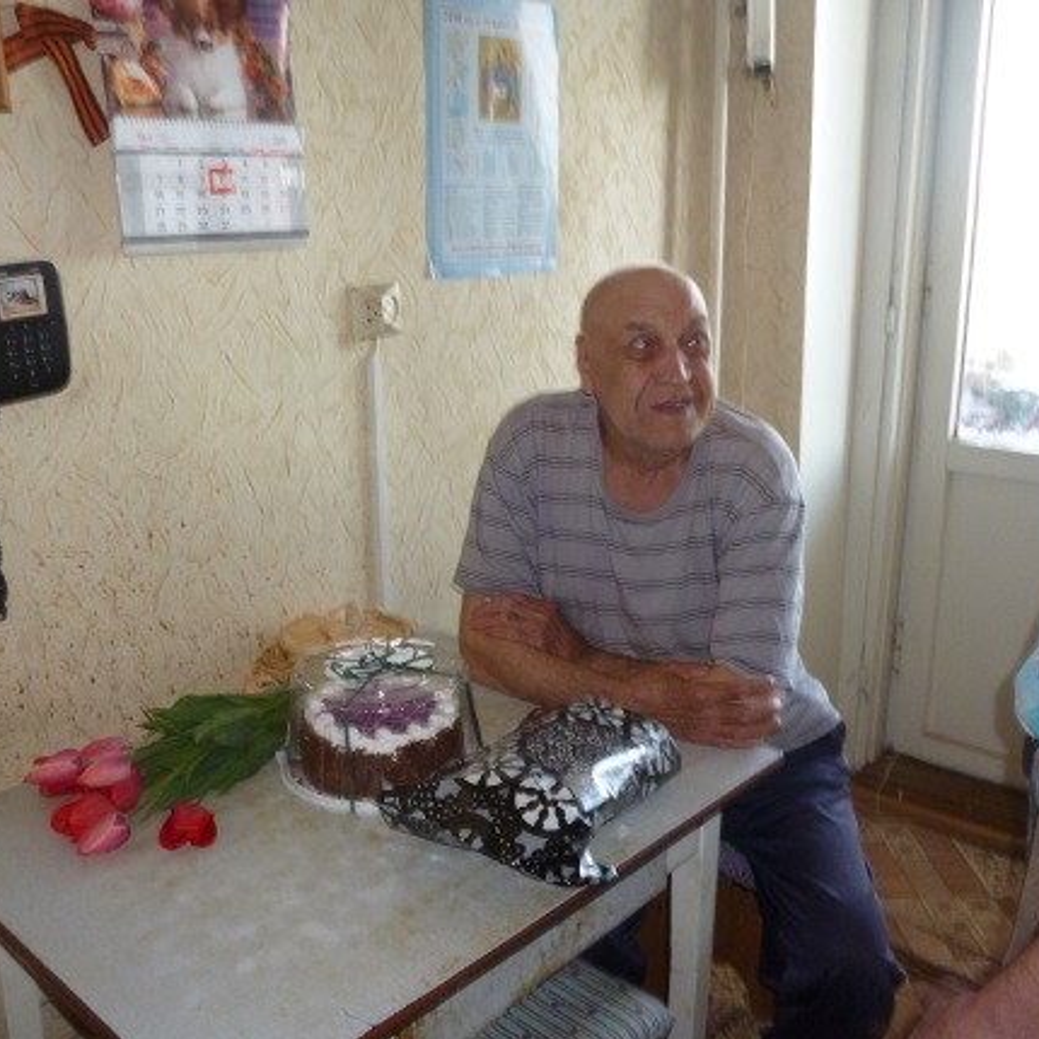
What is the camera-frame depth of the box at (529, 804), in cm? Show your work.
Edges: (384, 789), (658, 789)
True size parallel to the image plane ≈ 33.3 cm
Size in the image = 658 - 384 = 274 px
Focal length ≈ 1120 px
Distance = focal length · true size / size in the image = 1120 · 33.3 / 274 = 136.1 cm
